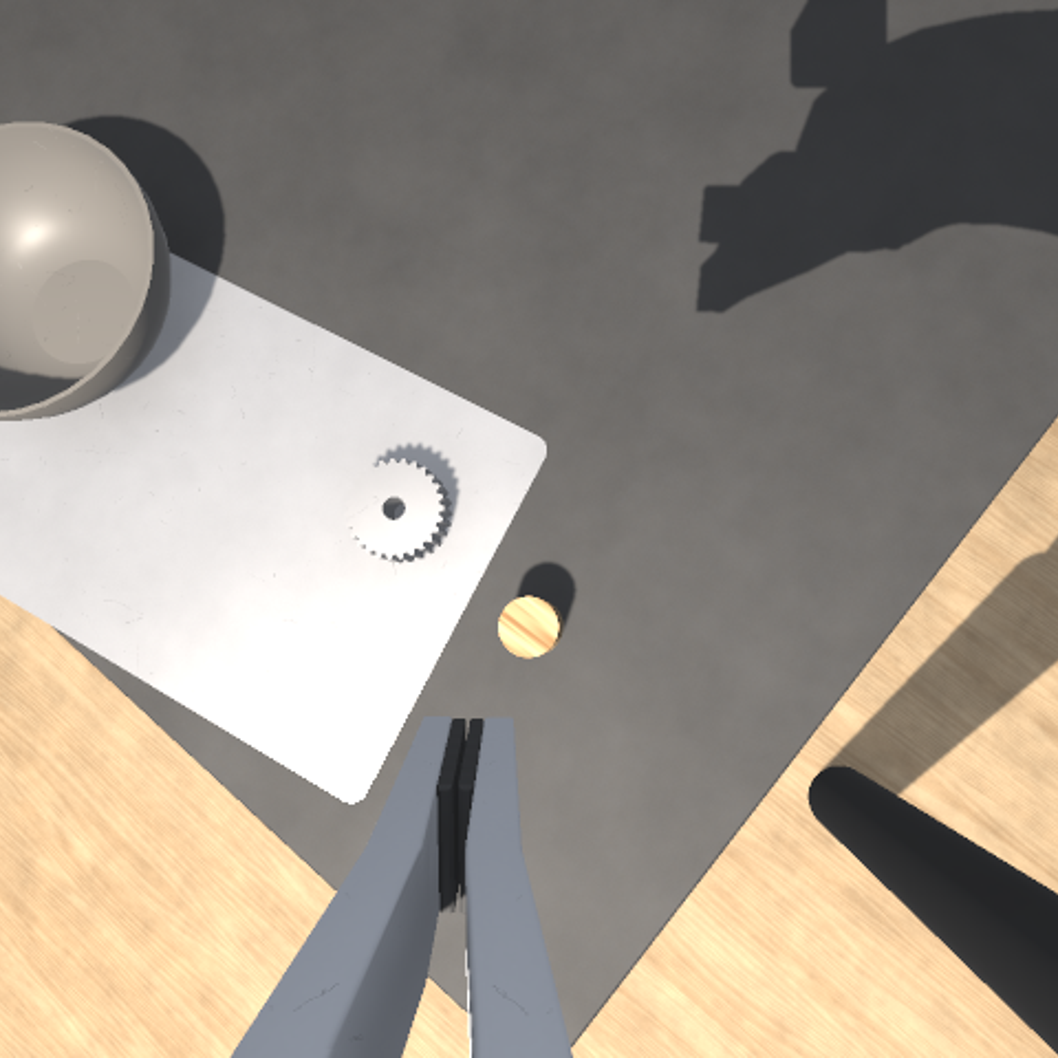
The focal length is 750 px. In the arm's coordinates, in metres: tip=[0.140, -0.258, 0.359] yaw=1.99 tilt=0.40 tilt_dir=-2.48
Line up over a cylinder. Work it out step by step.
Cylinder: pixel (530, 627)
Where the gripper would land: (577, 662)
Gap right in the picture ≈ -0.024 m
Gap up in the picture ≈ 0.020 m
Picture right, in the arm's axes = (cos(yaw), sin(yaw)) = (cos(1.99), sin(1.99)) = (-0.407, 0.913)
Picture up, in the arm's axes = (-sin(yaw), cos(yaw)) = (-0.913, -0.407)
Move = gap right × picture right + gap up × picture up = -0.024 × (-0.407, 0.913) + 0.020 × (-0.913, -0.407) = (-0.008, -0.030) m
New position = tip + move = (0.140, -0.258) + (-0.008, -0.030) = (0.132, -0.288) m
Length of the move = √((-0.008)² + (-0.030)²) = 0.031 m
Lined up before moving (within 0.02 m)? 0.031 ≥ 0.02, so no
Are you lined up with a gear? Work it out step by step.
Gear: pixel (384, 501)
Where the gripper would land: (577, 662)
Gap right in the picture ≈ -0.109 m
Gap up in the picture ≈ 0.089 m
Picture right, in the arm's axes = (cos(yaw), sin(yaw)) = (cos(1.99), sin(1.99)) = (-0.407, 0.913)
Picture up, in the arm's axes = (-sin(yaw), cos(yaw)) = (-0.913, -0.407)
Move = gap right × picture right + gap up × picture up = -0.109 × (-0.407, 0.913) + 0.089 × (-0.913, -0.407) = (-0.037, -0.136) m
New position = tip + move = (0.140, -0.258) + (-0.037, -0.136) = (0.103, -0.394) m
Length of the move = √((-0.037)² + (-0.136)²) = 0.141 m
Lined up (within 0.02 m)? 0.141 ≥ 0.02, so no
